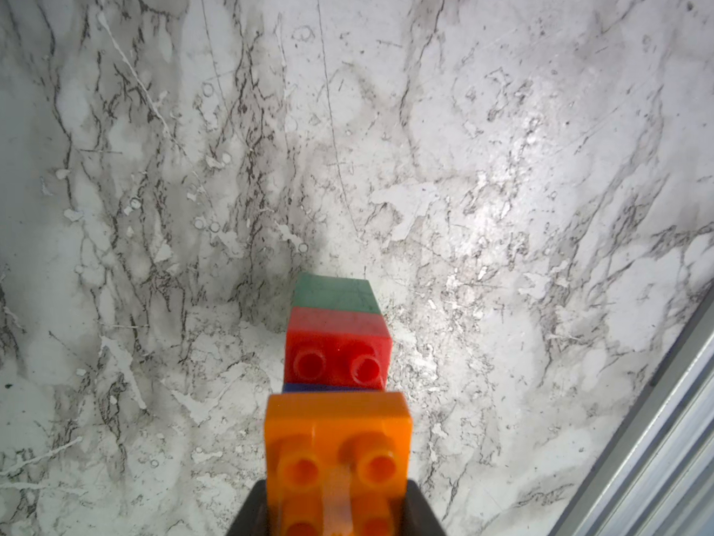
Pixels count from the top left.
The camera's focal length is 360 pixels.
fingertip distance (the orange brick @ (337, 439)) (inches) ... 1.0
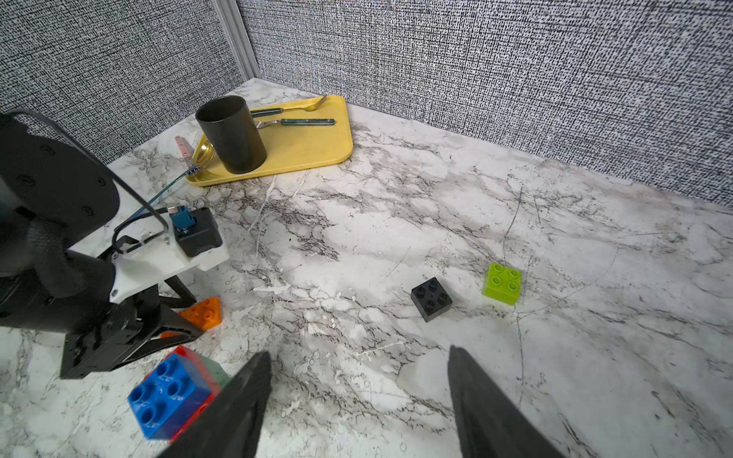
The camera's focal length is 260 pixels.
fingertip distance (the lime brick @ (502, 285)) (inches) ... 9.5
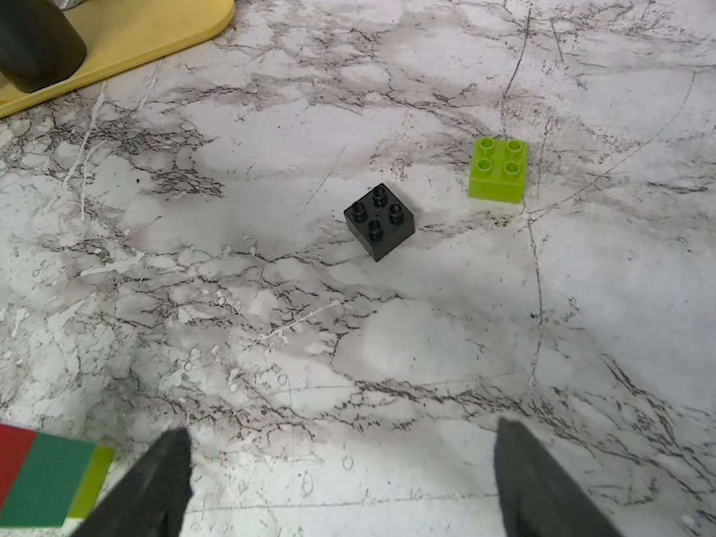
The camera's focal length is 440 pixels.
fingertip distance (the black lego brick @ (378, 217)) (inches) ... 7.3
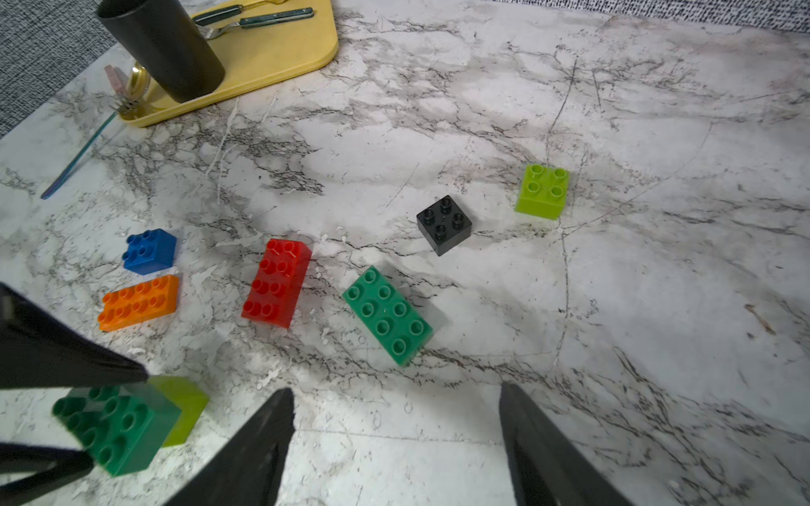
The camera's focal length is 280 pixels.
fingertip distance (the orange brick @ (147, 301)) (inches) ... 10.6
